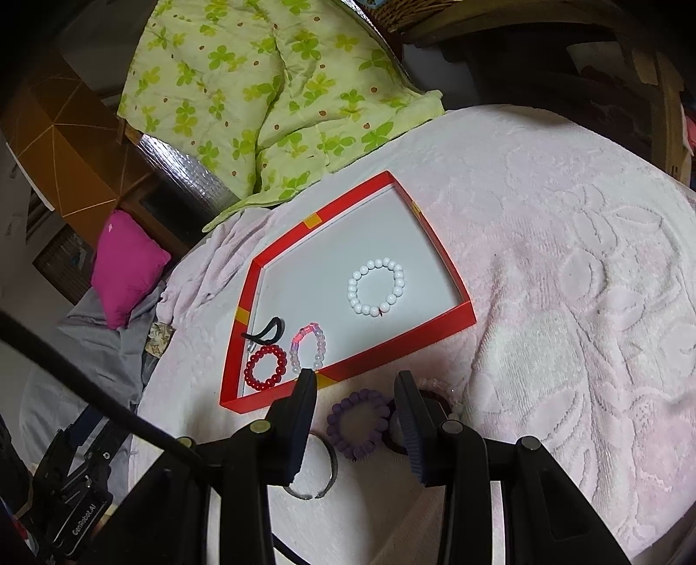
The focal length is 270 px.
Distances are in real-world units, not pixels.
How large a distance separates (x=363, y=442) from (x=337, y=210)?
32.1cm

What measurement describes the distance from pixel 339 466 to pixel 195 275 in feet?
2.05

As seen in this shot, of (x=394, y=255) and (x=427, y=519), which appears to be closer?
(x=427, y=519)

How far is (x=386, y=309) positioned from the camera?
23.7 centimetres

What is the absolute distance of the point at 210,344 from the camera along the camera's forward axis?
1.392 feet

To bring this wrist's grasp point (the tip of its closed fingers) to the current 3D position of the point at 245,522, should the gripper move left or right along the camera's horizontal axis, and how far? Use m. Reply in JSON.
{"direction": "left", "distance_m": 0.025}

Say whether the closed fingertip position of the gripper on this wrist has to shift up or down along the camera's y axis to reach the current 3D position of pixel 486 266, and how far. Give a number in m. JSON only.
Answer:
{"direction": "up", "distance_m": 0.071}

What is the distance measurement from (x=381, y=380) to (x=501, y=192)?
23.8 centimetres

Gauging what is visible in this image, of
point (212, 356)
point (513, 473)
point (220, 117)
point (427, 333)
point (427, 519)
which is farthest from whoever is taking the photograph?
point (220, 117)

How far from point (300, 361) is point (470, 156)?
357 millimetres

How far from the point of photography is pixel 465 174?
298 millimetres

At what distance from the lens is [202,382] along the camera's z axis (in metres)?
0.37

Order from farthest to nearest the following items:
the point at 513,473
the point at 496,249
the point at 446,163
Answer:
1. the point at 446,163
2. the point at 496,249
3. the point at 513,473

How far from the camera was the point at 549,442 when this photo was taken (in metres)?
0.11

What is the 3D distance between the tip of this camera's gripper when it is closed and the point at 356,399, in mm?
79

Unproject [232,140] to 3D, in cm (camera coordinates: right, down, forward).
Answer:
(-40.5, -55.7, 70.3)

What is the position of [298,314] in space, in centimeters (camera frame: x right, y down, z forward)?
(-6.3, 0.9, 30.9)

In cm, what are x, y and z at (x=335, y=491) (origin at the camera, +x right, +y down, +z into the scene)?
(-1.3, 14.1, 16.8)

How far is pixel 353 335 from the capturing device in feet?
0.80

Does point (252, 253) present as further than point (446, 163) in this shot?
Yes

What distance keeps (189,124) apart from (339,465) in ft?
3.57

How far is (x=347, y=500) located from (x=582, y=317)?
8.45 inches

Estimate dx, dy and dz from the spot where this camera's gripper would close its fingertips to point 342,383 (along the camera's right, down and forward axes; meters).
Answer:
(-0.010, 0.029, 0.094)

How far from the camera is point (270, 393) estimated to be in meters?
0.23

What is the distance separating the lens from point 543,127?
267mm

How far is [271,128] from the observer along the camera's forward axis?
68.4 cm

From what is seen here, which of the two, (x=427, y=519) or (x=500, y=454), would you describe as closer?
(x=500, y=454)
